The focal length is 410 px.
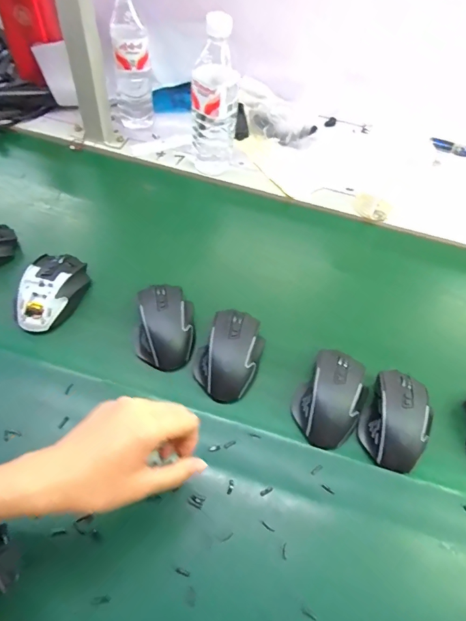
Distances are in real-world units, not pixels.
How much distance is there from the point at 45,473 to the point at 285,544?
23.4 cm

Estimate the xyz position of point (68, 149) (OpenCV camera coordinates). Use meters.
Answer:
(-0.292, -0.285, 0.726)

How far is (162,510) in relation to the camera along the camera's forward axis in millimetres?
396

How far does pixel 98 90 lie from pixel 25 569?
66.6 centimetres

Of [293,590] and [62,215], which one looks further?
[62,215]

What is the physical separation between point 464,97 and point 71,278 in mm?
853

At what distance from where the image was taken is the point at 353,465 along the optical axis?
435 mm

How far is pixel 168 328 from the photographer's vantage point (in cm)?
48.5

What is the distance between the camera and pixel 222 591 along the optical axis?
366 mm

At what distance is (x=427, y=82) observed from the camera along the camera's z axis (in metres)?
0.850

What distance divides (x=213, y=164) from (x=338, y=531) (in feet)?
1.906

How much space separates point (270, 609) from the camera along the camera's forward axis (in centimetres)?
36.0

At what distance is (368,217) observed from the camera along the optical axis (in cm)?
69.1

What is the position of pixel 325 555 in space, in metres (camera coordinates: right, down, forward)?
(0.088, 0.232, 0.388)

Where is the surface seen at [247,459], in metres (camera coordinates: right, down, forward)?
(0.015, 0.157, 0.430)

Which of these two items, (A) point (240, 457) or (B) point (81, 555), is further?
(A) point (240, 457)

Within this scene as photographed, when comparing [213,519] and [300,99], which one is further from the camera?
[300,99]

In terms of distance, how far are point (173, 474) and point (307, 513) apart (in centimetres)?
16.7

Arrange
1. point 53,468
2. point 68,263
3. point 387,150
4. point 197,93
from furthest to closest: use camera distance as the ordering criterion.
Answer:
point 387,150 → point 197,93 → point 68,263 → point 53,468

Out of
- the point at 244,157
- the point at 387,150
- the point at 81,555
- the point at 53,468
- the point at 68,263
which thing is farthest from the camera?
the point at 387,150

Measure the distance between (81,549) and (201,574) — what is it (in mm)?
111

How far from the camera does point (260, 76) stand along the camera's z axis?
2.741 feet

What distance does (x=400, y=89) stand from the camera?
0.856 metres
